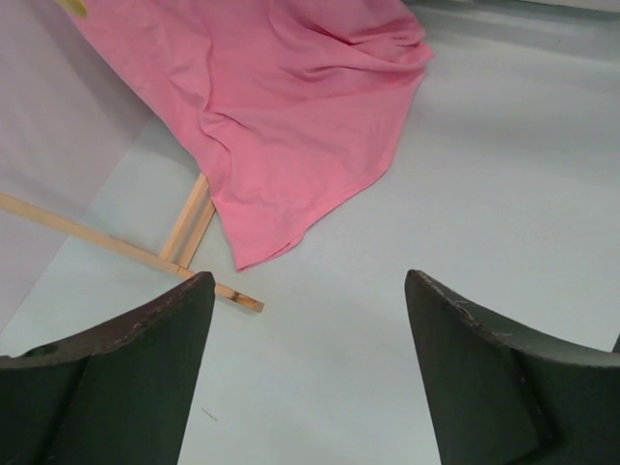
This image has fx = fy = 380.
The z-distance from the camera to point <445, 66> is 19.4 in.
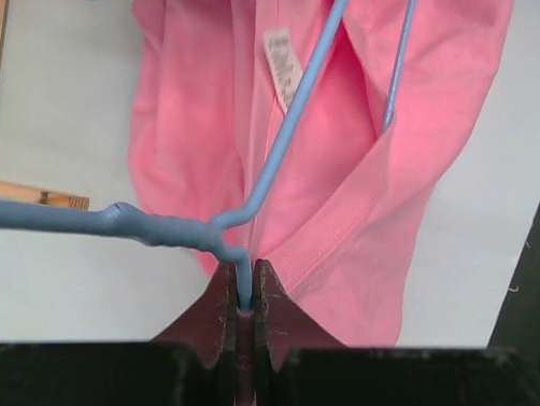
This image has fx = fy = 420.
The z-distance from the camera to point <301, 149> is 10.0 in.
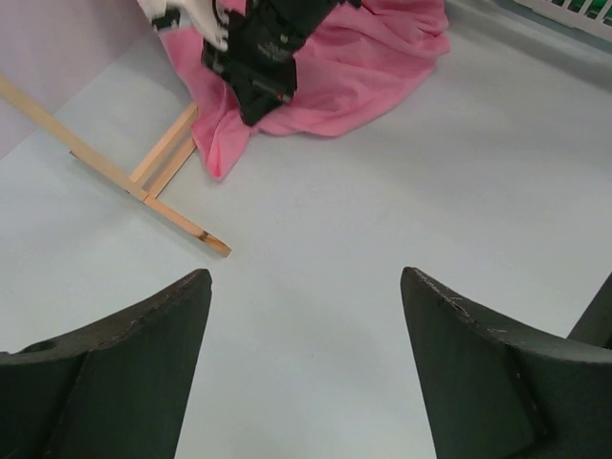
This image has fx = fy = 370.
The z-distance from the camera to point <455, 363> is 3.7 in.
